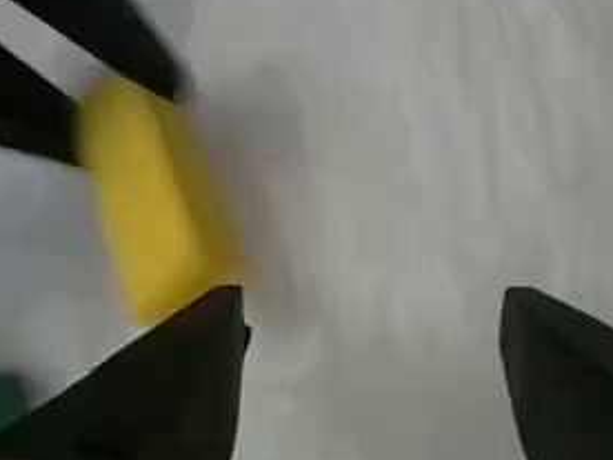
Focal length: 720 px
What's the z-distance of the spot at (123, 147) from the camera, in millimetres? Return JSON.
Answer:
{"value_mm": 169}
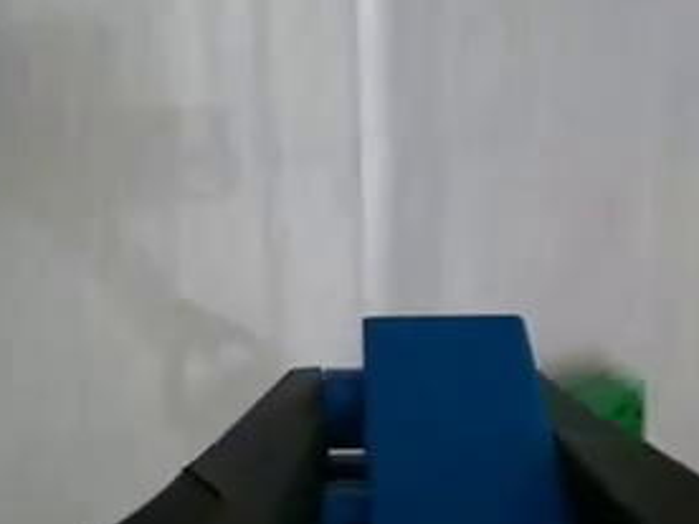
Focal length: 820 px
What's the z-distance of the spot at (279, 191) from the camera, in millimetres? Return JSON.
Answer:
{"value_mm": 256}
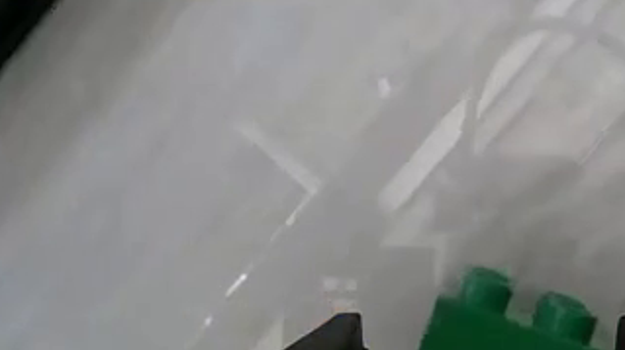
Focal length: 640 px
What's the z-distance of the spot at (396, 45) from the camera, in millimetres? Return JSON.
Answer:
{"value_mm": 143}
